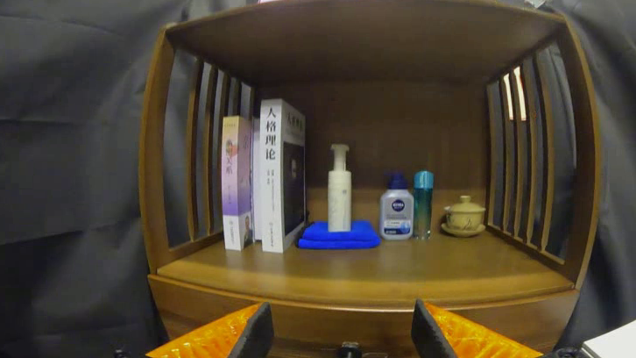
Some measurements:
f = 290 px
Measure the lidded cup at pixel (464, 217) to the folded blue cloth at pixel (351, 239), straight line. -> 8.6 inches
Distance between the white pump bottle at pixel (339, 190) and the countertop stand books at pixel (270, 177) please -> 5.6 inches
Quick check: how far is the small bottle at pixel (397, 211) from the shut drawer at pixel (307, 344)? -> 12.1 inches
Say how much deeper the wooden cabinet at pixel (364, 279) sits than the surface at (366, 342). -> 2.6 inches
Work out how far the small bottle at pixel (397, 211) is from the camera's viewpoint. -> 19.4 inches
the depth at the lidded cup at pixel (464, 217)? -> 18.7 inches
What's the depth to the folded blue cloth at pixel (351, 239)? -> 17.9 inches
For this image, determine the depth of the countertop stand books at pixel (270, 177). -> 17.0 inches
